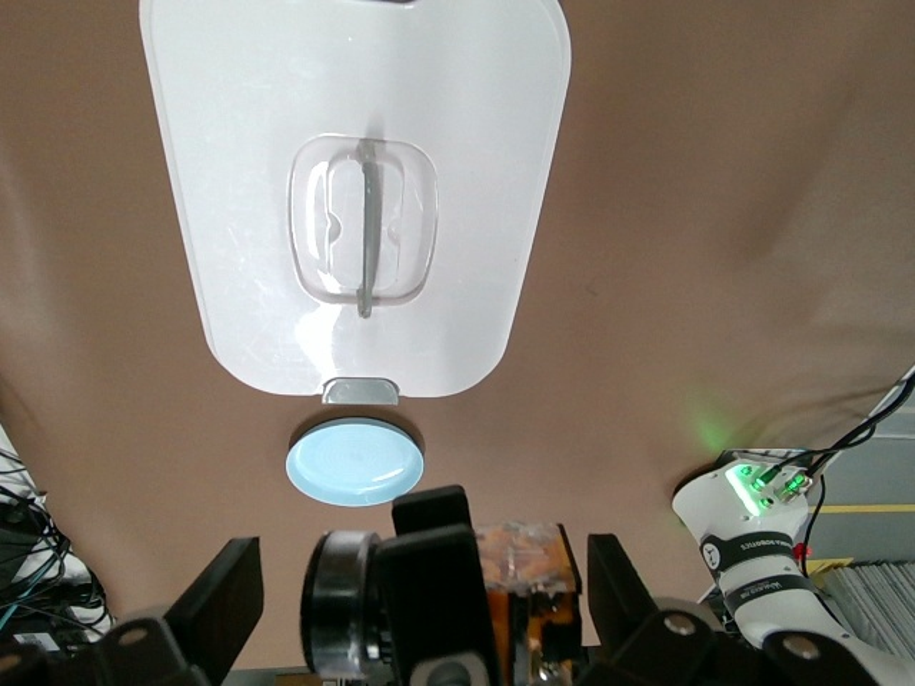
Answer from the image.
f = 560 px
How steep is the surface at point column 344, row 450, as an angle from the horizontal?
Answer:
~1°
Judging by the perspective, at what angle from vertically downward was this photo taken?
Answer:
~41°
